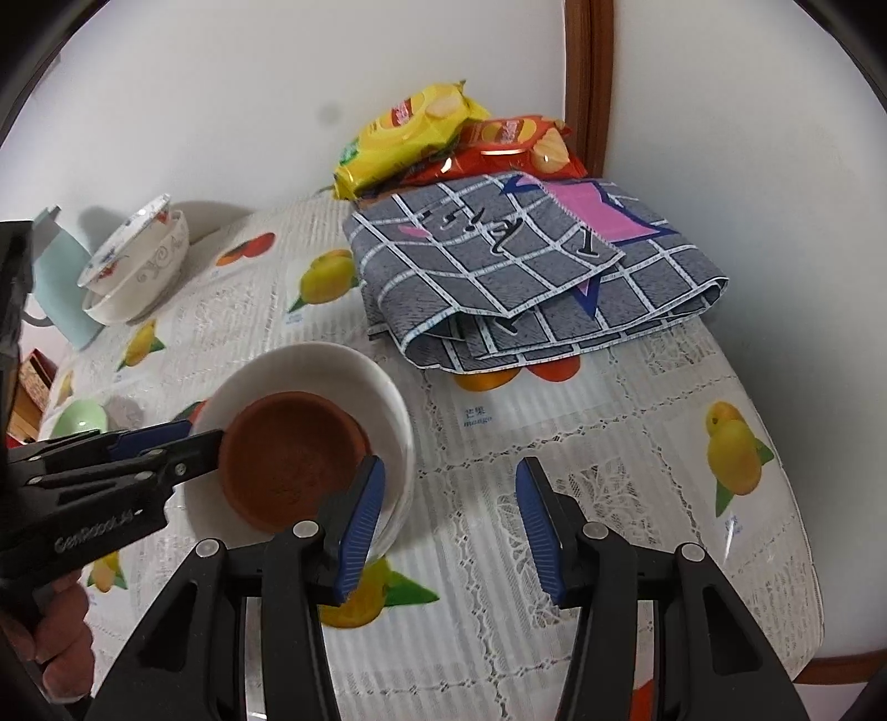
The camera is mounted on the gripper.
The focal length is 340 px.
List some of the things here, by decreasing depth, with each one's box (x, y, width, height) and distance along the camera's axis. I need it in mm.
1. red chip bag: [399, 115, 188, 70], 278 mm
2. yellow chip bag: [334, 81, 156, 119], 269 mm
3. folded gray checkered cloth: [344, 172, 383, 201], 218 mm
4. white bowl: [182, 342, 233, 217], 165 mm
5. brown bowl: [219, 392, 151, 142], 152 mm

